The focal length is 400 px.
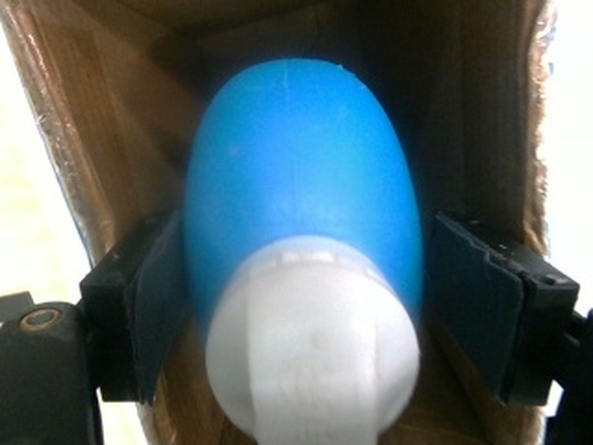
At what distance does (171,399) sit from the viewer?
10.1 centimetres

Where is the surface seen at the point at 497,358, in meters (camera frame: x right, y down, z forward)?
(0.037, 0.025, 0.076)

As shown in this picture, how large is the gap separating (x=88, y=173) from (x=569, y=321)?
3.81 inches

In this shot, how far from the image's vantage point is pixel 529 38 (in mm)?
77

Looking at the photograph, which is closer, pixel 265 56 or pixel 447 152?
pixel 447 152

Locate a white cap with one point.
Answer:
(312,332)

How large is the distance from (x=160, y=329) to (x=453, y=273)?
6.1 cm

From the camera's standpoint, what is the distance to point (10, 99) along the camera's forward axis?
0.793 ft

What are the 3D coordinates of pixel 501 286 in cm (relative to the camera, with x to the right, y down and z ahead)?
(3.6, 1.1, 7.3)

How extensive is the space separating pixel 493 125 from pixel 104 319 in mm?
89

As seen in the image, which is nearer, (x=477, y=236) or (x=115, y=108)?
(x=477, y=236)

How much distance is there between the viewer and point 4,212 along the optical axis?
0.891ft

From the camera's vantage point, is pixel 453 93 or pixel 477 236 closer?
pixel 477 236

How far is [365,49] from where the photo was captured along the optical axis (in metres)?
0.213

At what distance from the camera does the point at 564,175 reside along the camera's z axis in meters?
0.248

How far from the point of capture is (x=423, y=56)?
133 millimetres

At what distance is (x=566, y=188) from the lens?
25.1cm

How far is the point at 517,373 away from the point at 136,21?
144 millimetres
